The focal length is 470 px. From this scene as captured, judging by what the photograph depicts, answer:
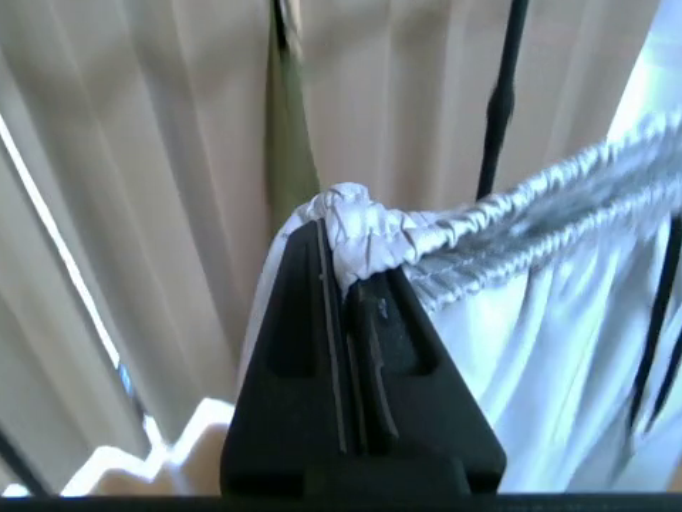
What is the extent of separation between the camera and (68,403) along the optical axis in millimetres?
781

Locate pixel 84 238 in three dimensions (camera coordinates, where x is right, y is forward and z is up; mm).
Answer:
(-373, 639, 26)

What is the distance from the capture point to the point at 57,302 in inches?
26.29

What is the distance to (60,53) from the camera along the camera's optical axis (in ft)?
1.65

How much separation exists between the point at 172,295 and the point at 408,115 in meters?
0.52

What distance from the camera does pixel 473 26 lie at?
801mm

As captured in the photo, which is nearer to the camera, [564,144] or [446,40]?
[446,40]

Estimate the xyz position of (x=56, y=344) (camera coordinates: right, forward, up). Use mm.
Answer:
(-461, 706, -144)

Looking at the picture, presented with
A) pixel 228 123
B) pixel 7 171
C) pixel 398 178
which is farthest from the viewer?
pixel 398 178

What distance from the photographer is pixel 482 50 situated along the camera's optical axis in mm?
839

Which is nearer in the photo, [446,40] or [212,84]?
[212,84]

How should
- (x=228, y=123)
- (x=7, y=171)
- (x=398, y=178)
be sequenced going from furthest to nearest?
1. (x=398, y=178)
2. (x=228, y=123)
3. (x=7, y=171)

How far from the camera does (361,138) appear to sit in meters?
0.80

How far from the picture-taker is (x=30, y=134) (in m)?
0.53

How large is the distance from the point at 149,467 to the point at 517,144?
3.458 feet

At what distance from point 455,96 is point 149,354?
729mm

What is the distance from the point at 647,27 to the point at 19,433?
4.782ft

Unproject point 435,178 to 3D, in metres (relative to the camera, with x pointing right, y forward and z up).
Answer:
(0.186, 0.953, 0.156)

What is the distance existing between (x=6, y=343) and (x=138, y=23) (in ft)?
1.68

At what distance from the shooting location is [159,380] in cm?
86.4

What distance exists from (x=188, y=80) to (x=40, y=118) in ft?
0.62

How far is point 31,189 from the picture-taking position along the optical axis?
1.849 ft

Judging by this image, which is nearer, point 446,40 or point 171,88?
point 171,88
